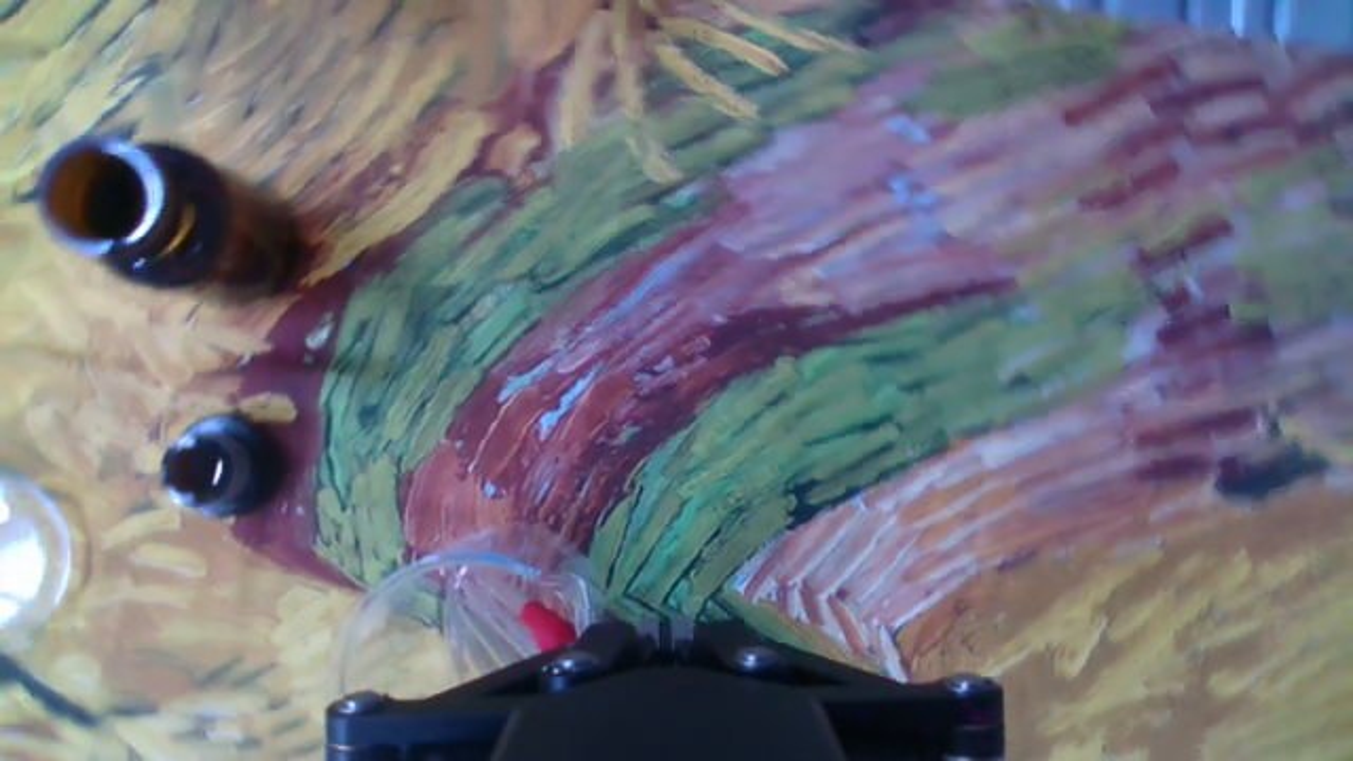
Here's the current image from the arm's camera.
[request] Looking at this photo, what's the depth of the brown bottle at (149,212) (centimeters)?
[reply] 32.0
[request] Length of the brown bottle at (149,212) (longest side) (centimeters)?
[reply] 10.7
[request] What's the grasp width for the brown bottle at (149,212) (centimeters)?
[reply] 4.8
